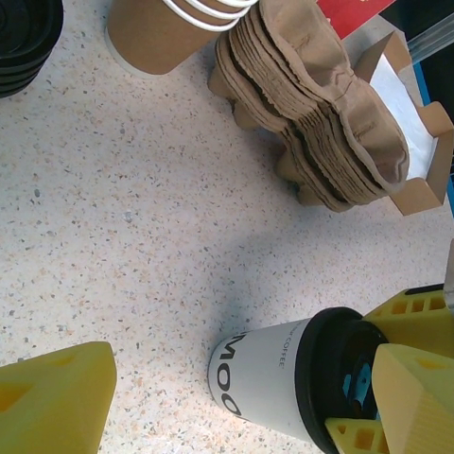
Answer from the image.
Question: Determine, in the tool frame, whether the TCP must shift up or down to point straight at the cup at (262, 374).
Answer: down

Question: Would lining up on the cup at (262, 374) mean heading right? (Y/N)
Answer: Y

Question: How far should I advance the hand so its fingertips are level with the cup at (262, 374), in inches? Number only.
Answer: 3.8

